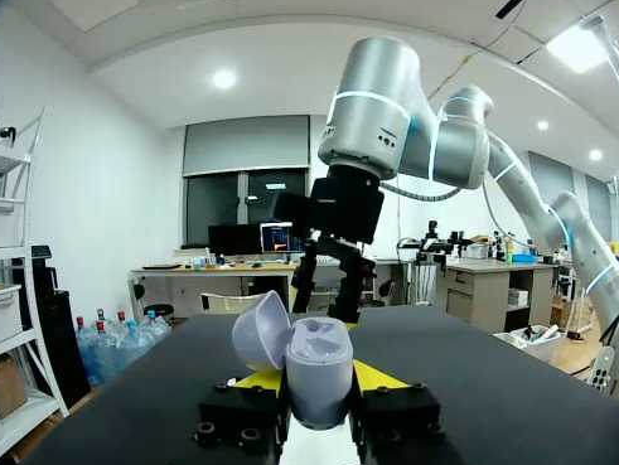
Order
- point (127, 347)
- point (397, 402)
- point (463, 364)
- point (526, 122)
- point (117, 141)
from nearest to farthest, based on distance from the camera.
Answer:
point (397, 402) < point (463, 364) < point (127, 347) < point (117, 141) < point (526, 122)

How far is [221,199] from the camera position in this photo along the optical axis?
306.6cm

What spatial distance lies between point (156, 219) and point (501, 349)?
331.2 centimetres

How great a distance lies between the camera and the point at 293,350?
0.094m

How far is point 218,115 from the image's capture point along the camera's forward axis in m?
2.829

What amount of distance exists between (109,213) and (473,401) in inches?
106.55

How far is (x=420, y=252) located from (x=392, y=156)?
2.140 metres

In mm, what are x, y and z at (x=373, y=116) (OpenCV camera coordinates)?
(66, -124, 257)

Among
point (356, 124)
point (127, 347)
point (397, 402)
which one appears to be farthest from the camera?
point (127, 347)

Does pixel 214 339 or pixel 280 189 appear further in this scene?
pixel 280 189

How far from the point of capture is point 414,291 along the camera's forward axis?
2437mm

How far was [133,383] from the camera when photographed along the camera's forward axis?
0.277 metres

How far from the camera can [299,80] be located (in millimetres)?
2300

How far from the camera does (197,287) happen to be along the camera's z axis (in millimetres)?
2792

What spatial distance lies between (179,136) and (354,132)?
3.450 m

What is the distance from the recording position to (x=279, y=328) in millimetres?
110

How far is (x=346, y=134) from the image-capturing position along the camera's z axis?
0.876ft

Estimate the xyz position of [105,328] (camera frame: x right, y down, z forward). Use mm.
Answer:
(-1420, 604, 1337)

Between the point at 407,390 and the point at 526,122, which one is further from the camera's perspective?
the point at 526,122

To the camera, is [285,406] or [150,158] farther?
[150,158]

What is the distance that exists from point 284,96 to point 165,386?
2.853 meters

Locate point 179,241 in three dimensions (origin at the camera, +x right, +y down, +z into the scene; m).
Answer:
(-1.567, 0.074, 2.941)

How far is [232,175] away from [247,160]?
0.870 ft
